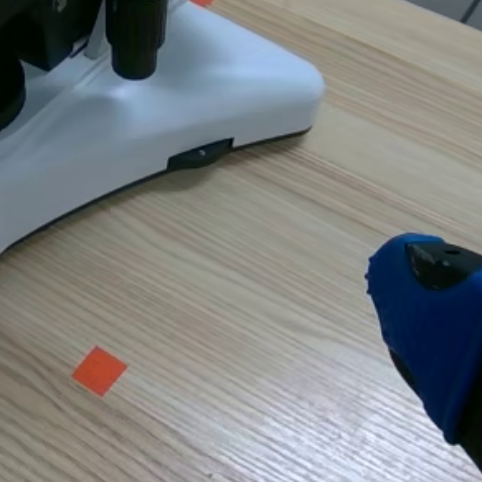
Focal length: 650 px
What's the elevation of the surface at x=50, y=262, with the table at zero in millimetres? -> 0 mm.
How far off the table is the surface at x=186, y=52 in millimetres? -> 58 mm.
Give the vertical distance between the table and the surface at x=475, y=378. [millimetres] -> 206 mm.
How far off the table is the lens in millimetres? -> 293 mm.
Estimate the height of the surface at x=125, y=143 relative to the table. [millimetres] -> 46 mm.
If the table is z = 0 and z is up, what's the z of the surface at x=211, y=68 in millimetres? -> 55 mm.
